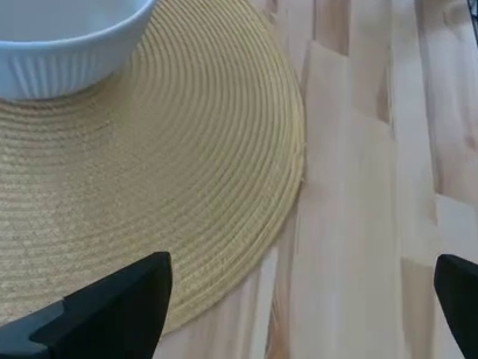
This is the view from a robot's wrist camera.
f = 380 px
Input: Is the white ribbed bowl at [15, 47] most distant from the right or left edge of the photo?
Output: right
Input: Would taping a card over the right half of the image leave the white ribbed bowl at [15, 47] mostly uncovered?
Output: yes
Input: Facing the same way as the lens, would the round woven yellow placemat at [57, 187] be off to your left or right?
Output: left
